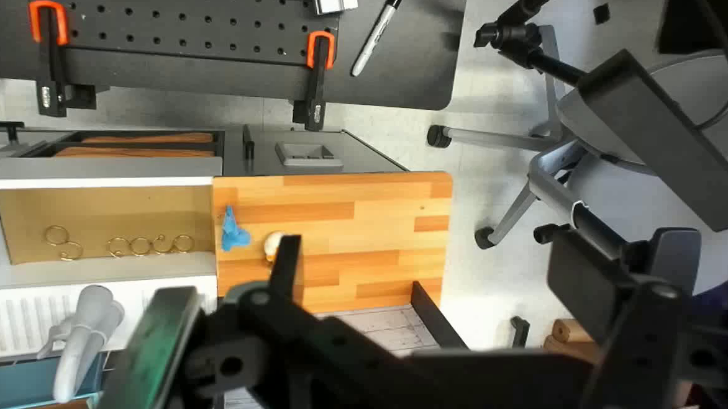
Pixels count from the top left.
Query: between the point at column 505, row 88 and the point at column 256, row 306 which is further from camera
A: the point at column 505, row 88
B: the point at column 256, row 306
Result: A
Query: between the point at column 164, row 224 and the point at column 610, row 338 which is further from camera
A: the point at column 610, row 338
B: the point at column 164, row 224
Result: B
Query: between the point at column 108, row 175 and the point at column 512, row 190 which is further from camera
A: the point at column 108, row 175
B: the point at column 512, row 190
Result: B
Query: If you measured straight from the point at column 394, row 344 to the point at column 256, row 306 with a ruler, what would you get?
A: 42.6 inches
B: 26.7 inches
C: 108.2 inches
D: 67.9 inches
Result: B
